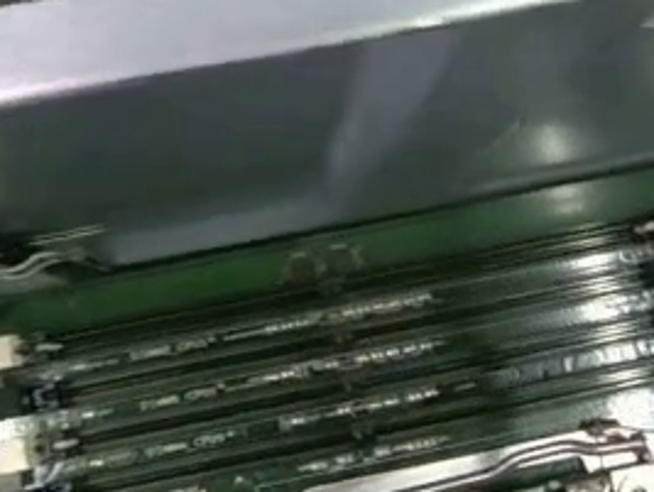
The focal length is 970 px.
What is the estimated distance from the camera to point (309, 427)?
0.690 ft

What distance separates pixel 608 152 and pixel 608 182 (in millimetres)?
23

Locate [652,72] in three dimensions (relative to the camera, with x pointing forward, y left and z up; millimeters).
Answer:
(145, -48, 26)

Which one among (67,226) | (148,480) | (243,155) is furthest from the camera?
(148,480)

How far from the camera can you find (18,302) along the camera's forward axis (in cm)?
20.9

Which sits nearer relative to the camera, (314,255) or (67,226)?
(67,226)

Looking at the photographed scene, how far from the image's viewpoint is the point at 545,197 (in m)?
0.221

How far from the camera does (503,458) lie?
21.2cm

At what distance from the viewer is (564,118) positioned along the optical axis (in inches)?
6.46

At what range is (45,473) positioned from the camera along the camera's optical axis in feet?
0.625

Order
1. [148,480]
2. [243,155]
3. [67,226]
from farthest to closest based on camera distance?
[148,480] → [67,226] → [243,155]

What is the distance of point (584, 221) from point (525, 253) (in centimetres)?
1.5

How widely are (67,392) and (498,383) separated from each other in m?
0.093

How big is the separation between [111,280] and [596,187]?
0.362 feet

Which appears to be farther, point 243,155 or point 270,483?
point 270,483

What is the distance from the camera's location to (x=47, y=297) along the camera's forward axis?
8.26 inches

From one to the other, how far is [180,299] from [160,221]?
3.1 centimetres

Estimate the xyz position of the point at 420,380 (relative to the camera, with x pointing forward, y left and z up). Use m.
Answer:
(0.213, -0.020, -0.029)

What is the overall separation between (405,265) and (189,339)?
50 millimetres

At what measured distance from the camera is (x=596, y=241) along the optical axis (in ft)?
0.722

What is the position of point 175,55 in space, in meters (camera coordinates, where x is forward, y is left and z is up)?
(0.065, 0.010, 0.013)

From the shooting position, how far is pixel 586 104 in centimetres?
15.7
